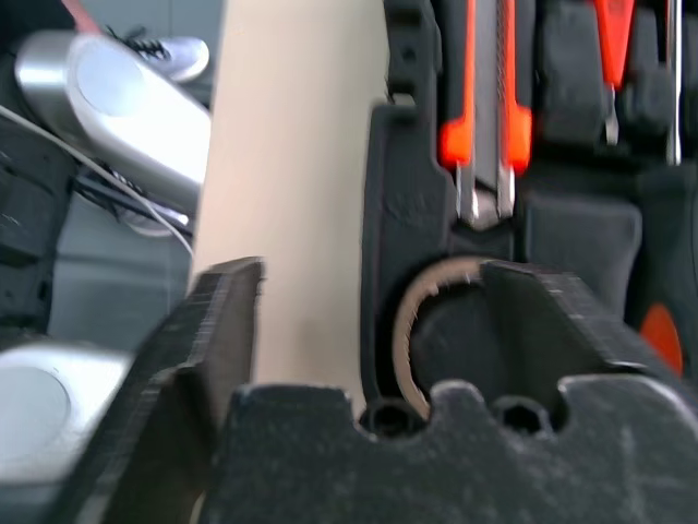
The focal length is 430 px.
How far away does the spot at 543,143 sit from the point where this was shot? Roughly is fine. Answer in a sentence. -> Looking through the camera, the spot at 543,143 is about 14 centimeters away.
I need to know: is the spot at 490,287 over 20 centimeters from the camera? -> Nope
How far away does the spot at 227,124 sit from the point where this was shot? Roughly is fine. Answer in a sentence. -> The spot at 227,124 has a depth from the camera of 17 centimeters.
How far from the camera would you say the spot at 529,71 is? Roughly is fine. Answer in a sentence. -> Measured from the camera, the spot at 529,71 is 14 centimeters away.
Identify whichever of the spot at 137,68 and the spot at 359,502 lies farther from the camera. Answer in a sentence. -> Of the spot at 137,68 and the spot at 359,502, the one with the larger depth is the spot at 137,68.
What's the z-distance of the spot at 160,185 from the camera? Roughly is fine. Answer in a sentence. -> The spot at 160,185 appears at a camera distance of 37 centimeters.
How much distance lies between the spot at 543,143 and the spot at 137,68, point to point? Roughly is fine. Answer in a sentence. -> The spot at 543,143 and the spot at 137,68 are 32 centimeters apart.
